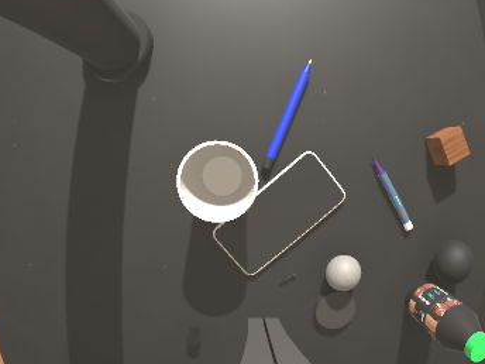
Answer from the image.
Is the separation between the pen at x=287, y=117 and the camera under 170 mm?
no
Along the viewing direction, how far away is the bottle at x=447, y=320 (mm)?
308
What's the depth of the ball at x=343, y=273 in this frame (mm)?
364
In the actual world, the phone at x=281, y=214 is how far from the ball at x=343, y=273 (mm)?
99
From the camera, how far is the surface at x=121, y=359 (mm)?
414
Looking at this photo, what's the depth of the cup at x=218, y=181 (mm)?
392
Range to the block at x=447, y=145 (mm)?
358
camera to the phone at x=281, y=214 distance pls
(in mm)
391
